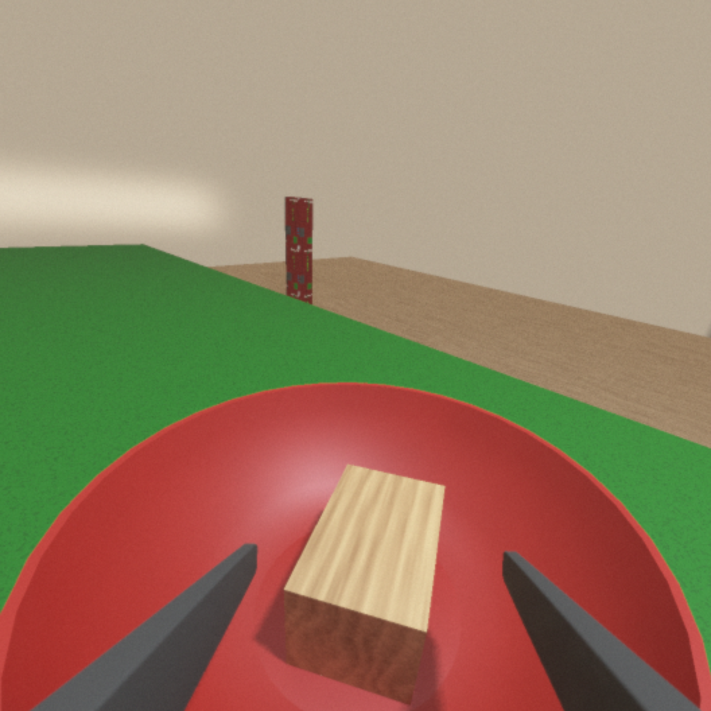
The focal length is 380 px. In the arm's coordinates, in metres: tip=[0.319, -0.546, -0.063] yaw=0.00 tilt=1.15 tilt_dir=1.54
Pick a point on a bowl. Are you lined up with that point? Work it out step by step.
Bowl: at (276, 505)
Going straight down, the gripper lands at: (376, 584)
Offset right in the image ≈ -0.045 m
Offset up in the image ≈ 0.059 m
Image right, in the arm's axes = (cos(yaw), sin(yaw)) = (cos(0.00), sin(0.00)) = (1.000, 0.000)
Image up, in the arm's axes = (-sin(yaw), cos(yaw)) = (0.000, 1.000)
Move = offset right × image right + offset up × image up = -0.045 × (1.000, 0.000) + 0.059 × (0.000, 1.000) = (-0.045, 0.059) m
Goal = tip + move = (0.319, -0.546) + (-0.045, 0.059) = (0.274, -0.487) m
Length of the move = √((-0.045)² + 0.059²) = 0.074 m
Lined up (within 0.02 m)? 0.074 ≥ 0.02, so no
